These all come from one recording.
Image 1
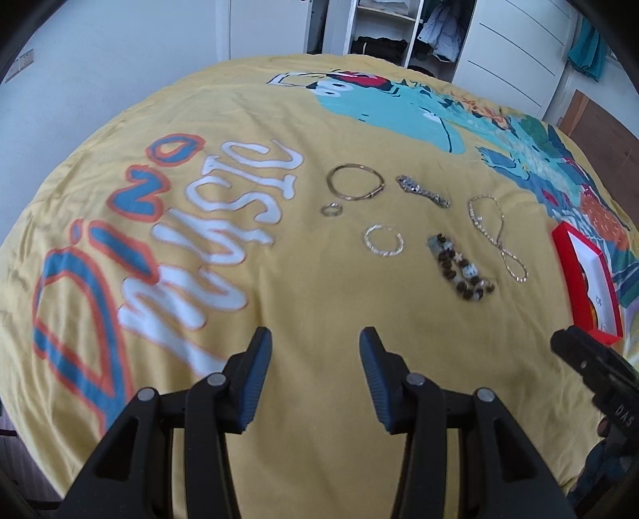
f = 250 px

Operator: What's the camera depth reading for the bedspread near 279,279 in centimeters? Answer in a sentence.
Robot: Its depth is about 18.7 centimeters.
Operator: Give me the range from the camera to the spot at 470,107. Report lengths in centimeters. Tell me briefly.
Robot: 61.1 centimeters from the camera.
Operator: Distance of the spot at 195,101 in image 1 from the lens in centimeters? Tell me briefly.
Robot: Estimated at 37.7 centimeters.
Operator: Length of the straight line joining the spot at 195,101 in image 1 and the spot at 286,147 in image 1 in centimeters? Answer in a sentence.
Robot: It comes to 30.0 centimeters.
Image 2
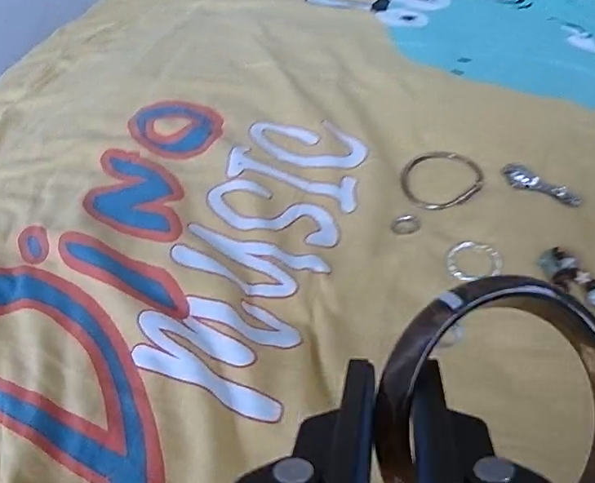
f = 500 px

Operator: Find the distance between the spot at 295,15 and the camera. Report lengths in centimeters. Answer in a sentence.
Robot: It's 63.2 centimeters away.
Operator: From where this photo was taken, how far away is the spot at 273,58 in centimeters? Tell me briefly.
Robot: Somewhere near 54.5 centimeters.
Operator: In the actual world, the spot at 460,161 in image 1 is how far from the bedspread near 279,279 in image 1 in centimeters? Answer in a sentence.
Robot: I'd say 36.5 centimeters.
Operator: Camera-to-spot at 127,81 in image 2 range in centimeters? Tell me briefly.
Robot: Close to 55.6 centimeters.
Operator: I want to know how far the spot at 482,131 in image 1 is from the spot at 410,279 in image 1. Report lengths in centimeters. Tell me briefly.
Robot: Estimated: 58.7 centimeters.
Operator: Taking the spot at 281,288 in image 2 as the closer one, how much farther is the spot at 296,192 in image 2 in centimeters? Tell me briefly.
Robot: 6.7 centimeters more distance.
